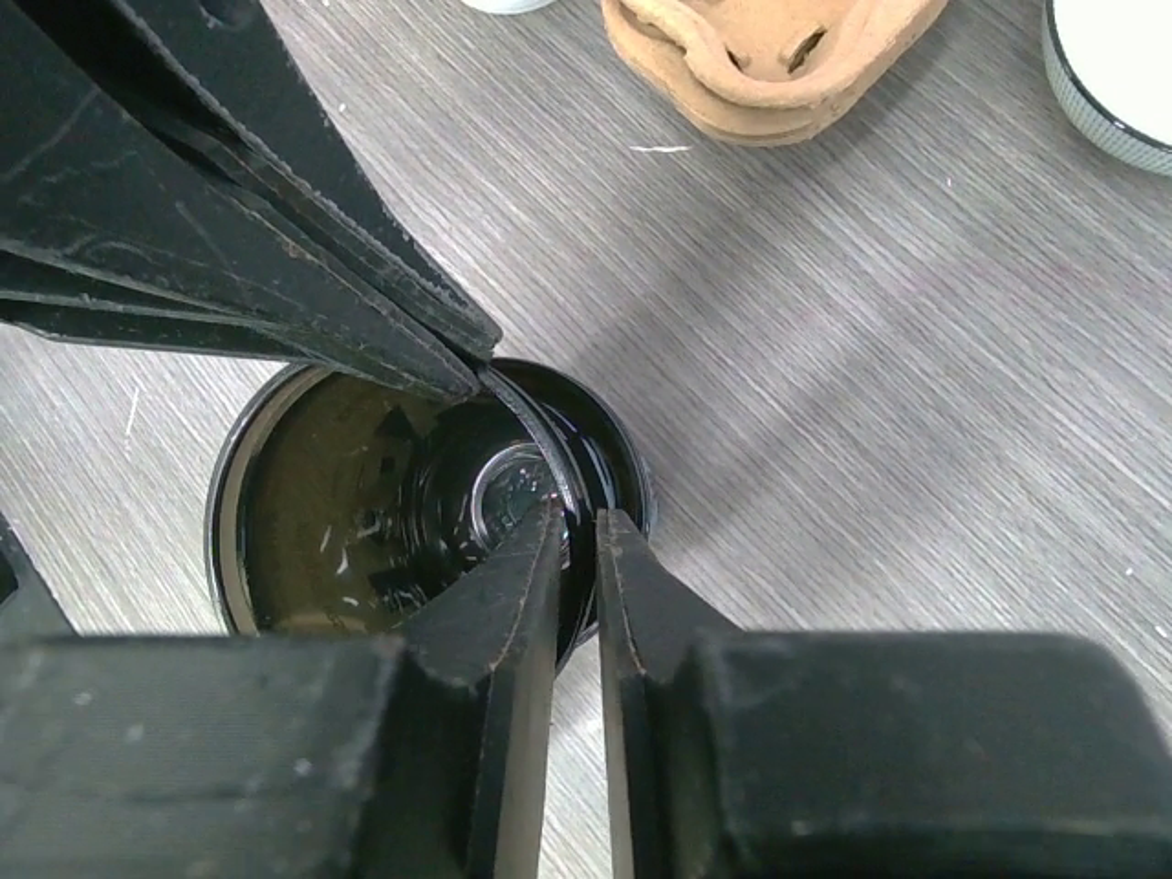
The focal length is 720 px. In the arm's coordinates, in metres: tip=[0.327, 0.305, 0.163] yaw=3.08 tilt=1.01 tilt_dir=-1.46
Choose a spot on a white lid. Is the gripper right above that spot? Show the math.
White lid: at (1117, 41)
Spot straight below the gripper: (575, 525)
Offset right in the picture ~ 0.140 m
Offset up in the picture ~ 0.141 m
Picture right, in the arm's axes = (cos(yaw), sin(yaw)) = (cos(3.08), sin(3.08)) = (-0.998, 0.062)
Picture up, in the arm's axes = (-sin(yaw), cos(yaw)) = (-0.062, -0.998)
Move = offset right * picture right + offset up * picture up = 0.140 * (-0.998, 0.062) + 0.141 * (-0.062, -0.998) = (-0.148, -0.132) m
Goal = tip + move = (0.327, 0.305) + (-0.148, -0.132) = (0.179, 0.173) m
Distance to move = sqrt((-0.148)**2 + (-0.132)**2) = 0.198 m
Lined up (within 0.02 m)? 0.198 >= 0.02, so no
